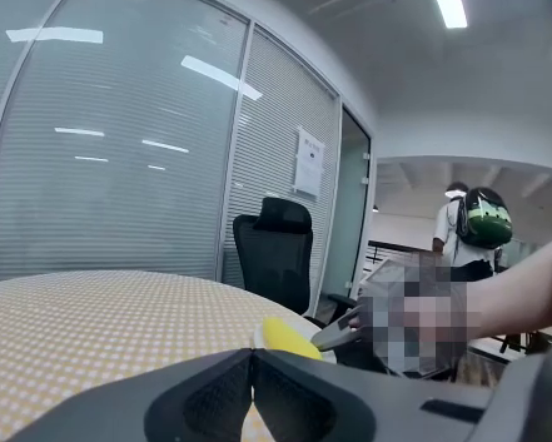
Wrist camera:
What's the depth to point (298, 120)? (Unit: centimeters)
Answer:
Around 132.5 centimeters
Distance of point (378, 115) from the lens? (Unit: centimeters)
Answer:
Around 236.2 centimeters
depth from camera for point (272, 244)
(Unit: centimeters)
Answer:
Around 93.9 centimeters
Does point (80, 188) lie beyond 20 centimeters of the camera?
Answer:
Yes
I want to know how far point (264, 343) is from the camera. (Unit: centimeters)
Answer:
Around 27.6 centimeters
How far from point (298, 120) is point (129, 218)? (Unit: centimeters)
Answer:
Around 122.7 centimeters
